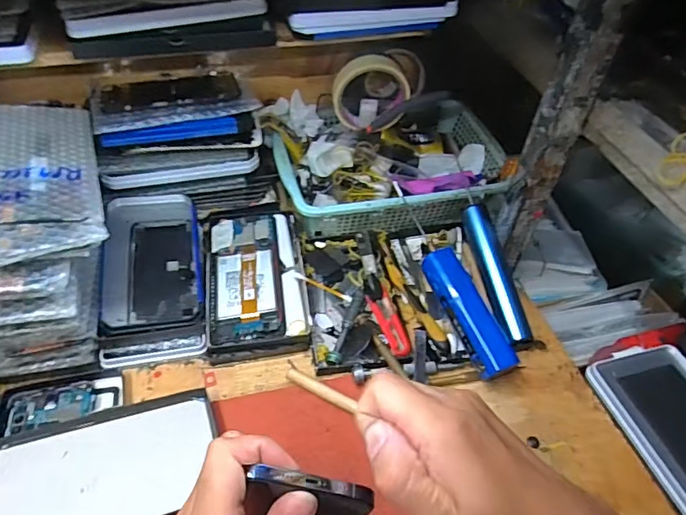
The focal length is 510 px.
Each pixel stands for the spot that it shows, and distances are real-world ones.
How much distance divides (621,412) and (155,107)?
0.555 meters

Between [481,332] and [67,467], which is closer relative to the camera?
[67,467]

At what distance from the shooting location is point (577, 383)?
50.0cm

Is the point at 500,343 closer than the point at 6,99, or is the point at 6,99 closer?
the point at 500,343

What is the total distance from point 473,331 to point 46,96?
0.518 meters

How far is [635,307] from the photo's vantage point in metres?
0.673

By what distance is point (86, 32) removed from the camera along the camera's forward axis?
0.447 metres

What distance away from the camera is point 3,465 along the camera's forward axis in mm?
395

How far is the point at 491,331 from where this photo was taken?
1.587 ft

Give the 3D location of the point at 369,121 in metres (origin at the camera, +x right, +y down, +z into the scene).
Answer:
(0.031, -0.165, 0.621)

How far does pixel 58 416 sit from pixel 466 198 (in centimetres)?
45.7

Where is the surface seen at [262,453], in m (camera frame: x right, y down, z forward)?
(-0.043, 0.103, 0.267)

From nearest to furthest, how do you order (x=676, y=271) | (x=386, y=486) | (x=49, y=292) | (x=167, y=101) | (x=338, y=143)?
(x=386, y=486)
(x=49, y=292)
(x=167, y=101)
(x=338, y=143)
(x=676, y=271)

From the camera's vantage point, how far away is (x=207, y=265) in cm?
53.9

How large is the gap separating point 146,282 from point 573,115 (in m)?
0.425

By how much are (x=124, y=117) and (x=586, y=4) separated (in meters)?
0.422

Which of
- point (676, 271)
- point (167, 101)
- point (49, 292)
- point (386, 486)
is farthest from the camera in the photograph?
point (676, 271)

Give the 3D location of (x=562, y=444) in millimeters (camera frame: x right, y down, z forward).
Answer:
(195, 166, 457)

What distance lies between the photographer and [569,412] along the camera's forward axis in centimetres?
47.7

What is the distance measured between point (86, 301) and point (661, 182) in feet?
1.624

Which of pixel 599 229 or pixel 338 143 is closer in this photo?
pixel 338 143

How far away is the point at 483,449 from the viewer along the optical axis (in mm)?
249

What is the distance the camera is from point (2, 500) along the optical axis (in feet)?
1.245
